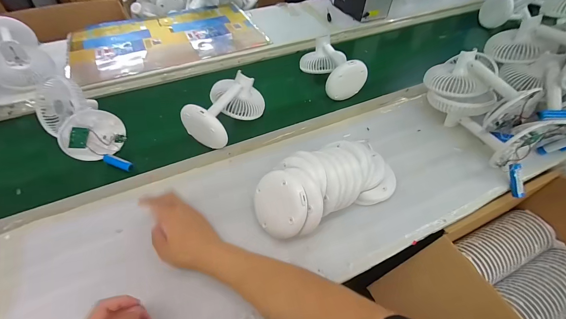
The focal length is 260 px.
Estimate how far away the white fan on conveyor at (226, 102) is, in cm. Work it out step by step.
Edges: (185, 129), (254, 79)
Actual span ~ 19.2 cm
Span in the image = sqrt((254 - 185)**2 + (129 - 79)**2) = 85 px
Depth = focal length * actual span / span in the image = 260 * 19.2 / 85 = 58.7 cm
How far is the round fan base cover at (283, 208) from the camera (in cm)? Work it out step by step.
Edges: (280, 170), (280, 239)
Actual span ~ 11.3 cm
Span in the image = 239 - 170 = 69 px
Depth = focal length * actual span / span in the image = 260 * 11.3 / 69 = 42.6 cm
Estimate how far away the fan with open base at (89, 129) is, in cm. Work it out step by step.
Edges: (36, 90), (132, 167)
Actual span ~ 26.1 cm
Span in the image = sqrt((132 - 36)**2 + (167 - 90)**2) = 123 px
Depth = focal length * actual span / span in the image = 260 * 26.1 / 123 = 55.2 cm
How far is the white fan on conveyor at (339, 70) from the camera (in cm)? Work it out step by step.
Edges: (306, 53), (356, 93)
Actual span ~ 17.4 cm
Span in the image = sqrt((356 - 306)**2 + (93 - 53)**2) = 64 px
Depth = focal length * actual span / span in the image = 260 * 17.4 / 64 = 70.7 cm
